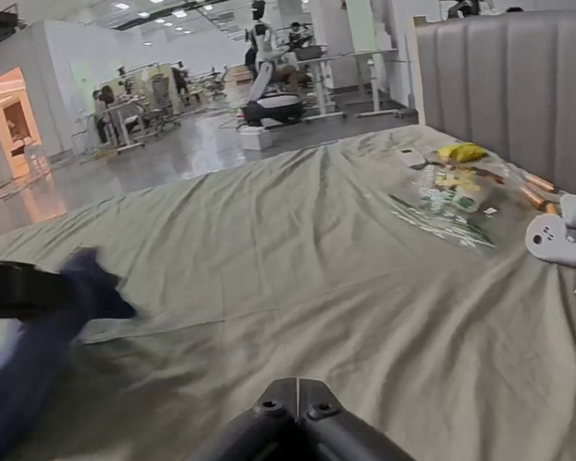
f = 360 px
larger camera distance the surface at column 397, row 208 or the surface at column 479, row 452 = surface at column 397, row 208
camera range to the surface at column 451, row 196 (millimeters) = 580
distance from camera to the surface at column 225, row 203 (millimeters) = 878
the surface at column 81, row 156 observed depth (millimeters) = 5923
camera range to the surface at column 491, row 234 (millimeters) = 513
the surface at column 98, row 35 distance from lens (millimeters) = 6545
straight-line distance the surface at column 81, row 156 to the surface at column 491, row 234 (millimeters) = 6980
